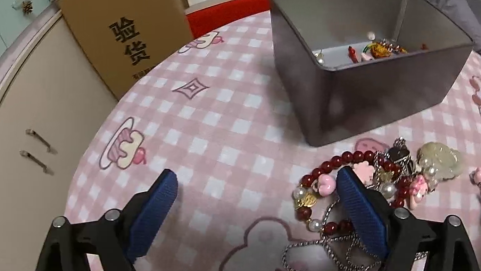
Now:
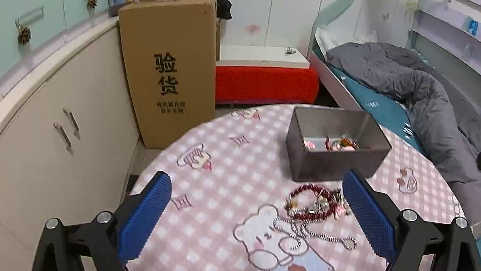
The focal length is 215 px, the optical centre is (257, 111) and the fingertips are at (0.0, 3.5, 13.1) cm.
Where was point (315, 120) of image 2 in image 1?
[316, 11]
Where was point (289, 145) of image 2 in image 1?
[283, 72]
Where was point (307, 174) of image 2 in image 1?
[334, 122]
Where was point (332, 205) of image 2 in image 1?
[402, 185]
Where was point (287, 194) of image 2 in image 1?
[297, 182]
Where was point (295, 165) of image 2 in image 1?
[303, 108]
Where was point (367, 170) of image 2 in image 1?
[439, 91]
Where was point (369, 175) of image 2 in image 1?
[440, 98]
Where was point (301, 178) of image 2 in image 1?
[324, 136]
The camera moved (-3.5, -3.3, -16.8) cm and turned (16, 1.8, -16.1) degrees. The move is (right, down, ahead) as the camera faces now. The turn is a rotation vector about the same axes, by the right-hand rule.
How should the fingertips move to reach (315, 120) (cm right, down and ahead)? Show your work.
Match in image 1: (316, 11)
Lens distortion: too large to triangulate
Depth ≈ 34.3 cm
Right of the camera ≈ 9.5 cm
Down from the camera ≈ 1.4 cm
Offset = (right, down, depth) - fingertips = (9.5, 1.4, 34.3) - (0.0, 3.5, 13.1) = (9.5, -2.1, 21.2) cm
Between the fingers? no
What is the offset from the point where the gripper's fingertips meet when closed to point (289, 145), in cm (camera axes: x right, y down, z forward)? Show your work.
Match in image 1: (283, 72)
Lens distortion: too large to triangulate
Depth ≈ 33.3 cm
Right of the camera = (x - centre x) · depth / focal length = (289 - 257) · 33.3 / 215 = 5.0 cm
Down from the camera = (y - centre y) · depth / focal length = (145 - 111) · 33.3 / 215 = 5.3 cm
Offset = (right, down, depth) - fingertips = (5.0, 5.3, 33.3) - (0.0, 3.5, 13.1) = (5.0, 1.8, 20.2) cm
Between the fingers? no
